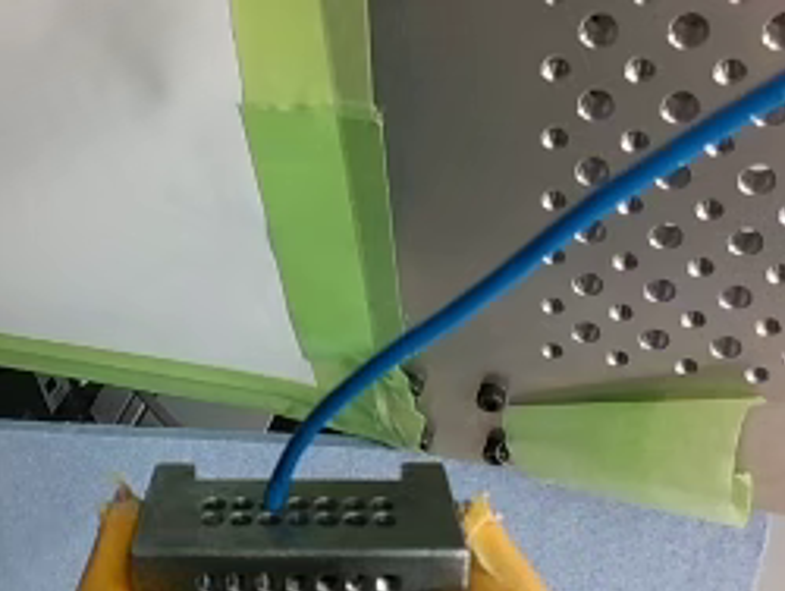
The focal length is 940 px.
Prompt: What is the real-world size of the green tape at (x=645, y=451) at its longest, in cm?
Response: 7.8

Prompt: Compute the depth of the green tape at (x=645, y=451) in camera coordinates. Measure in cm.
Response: 32.3

